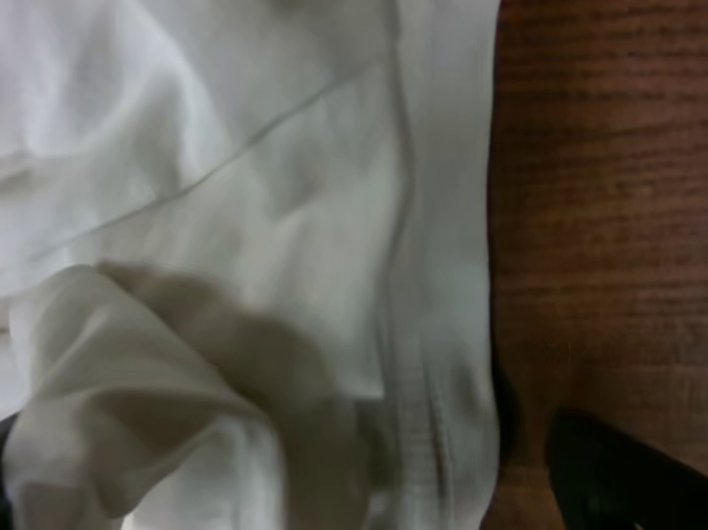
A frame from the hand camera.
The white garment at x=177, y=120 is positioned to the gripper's left.
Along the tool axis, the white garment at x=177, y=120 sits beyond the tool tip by 28mm.
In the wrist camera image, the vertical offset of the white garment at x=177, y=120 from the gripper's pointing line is 51mm up.
